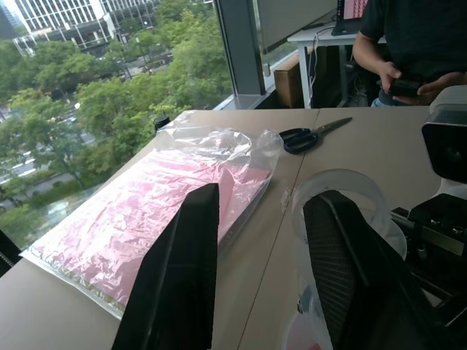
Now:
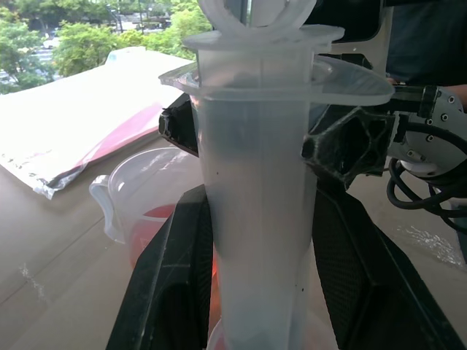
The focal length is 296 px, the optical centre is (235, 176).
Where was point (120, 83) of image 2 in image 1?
[172, 154]
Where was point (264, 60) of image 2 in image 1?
moved
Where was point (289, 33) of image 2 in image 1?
moved
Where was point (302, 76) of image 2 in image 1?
moved
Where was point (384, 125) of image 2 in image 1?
moved
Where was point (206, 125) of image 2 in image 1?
moved
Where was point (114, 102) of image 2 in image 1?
[177, 181]
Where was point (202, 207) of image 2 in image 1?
on the gripper
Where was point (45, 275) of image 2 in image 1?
out of view
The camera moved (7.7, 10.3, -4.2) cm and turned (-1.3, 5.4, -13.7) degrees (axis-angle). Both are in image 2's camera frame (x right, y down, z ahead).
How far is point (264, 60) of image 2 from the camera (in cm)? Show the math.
In image 1: it moved, so can't triangulate
Depth ≈ 6.8 cm
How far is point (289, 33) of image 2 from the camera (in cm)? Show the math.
In image 1: it moved, so can't triangulate
Depth ≈ 6.7 cm
